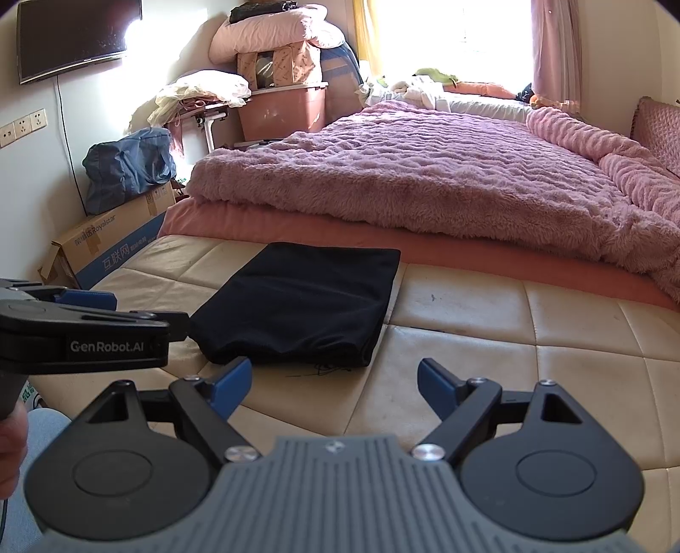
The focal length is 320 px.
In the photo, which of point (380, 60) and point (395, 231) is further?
point (380, 60)

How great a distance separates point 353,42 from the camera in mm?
1840

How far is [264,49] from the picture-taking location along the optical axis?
1.512 meters

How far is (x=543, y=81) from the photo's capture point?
1515 mm

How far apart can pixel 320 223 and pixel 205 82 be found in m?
1.265

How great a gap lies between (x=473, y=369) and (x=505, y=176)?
0.528 meters

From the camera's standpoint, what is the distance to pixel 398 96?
192.9 cm

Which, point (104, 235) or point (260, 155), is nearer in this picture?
point (260, 155)

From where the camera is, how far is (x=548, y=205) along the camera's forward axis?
1.590 ft

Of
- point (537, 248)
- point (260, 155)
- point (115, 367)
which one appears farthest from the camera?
point (260, 155)

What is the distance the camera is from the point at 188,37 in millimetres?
1338

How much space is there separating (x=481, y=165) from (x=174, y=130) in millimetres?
1564

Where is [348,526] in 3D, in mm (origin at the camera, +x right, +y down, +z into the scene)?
(2, 36, 38)

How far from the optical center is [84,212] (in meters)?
1.092

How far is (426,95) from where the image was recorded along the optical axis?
6.075 feet

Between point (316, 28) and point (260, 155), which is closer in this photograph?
point (260, 155)

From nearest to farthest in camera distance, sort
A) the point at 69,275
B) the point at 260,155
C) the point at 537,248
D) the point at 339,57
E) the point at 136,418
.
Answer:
the point at 136,418 → the point at 537,248 → the point at 260,155 → the point at 69,275 → the point at 339,57

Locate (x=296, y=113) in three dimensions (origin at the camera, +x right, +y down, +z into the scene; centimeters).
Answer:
(-25.9, -109.9, 180.7)

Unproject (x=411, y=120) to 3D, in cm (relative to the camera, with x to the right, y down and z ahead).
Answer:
(39.6, -88.7, 150.8)

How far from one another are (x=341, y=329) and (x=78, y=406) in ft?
1.242

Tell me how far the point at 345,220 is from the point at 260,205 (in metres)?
0.204

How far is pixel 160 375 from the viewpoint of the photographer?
1.152 feet

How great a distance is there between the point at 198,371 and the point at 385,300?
0.252 meters
